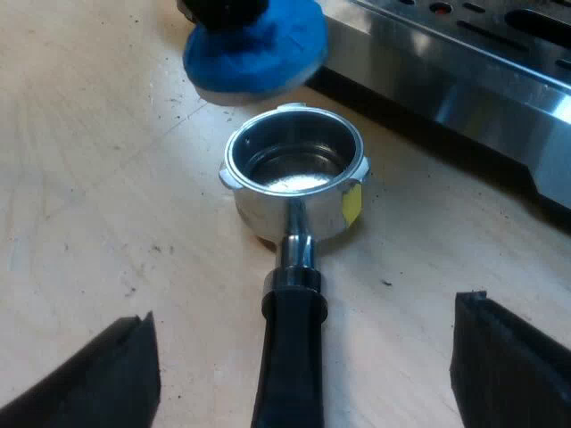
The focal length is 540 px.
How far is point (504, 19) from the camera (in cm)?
26.0
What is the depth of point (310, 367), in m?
0.19
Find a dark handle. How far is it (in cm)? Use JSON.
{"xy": [290, 397], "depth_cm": 17.9}
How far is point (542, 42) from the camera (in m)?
0.25
